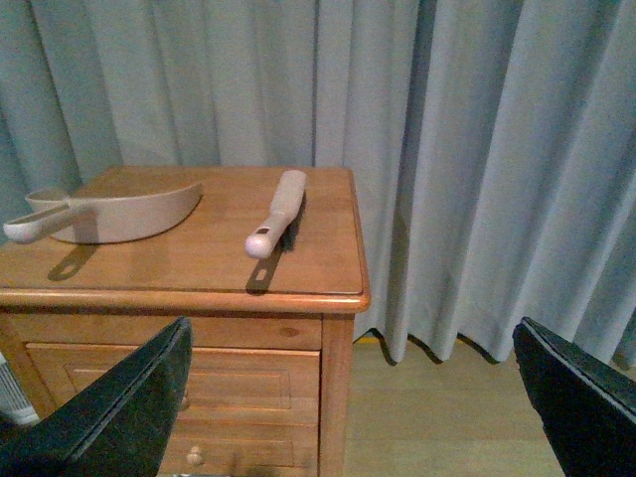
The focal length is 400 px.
To grasp the pale handle @ (32, 228), the jaws have to slide left.
The forward offset of the pale handle @ (32, 228) from the gripper's fingertips along the tool axis is 27.1 centimetres.
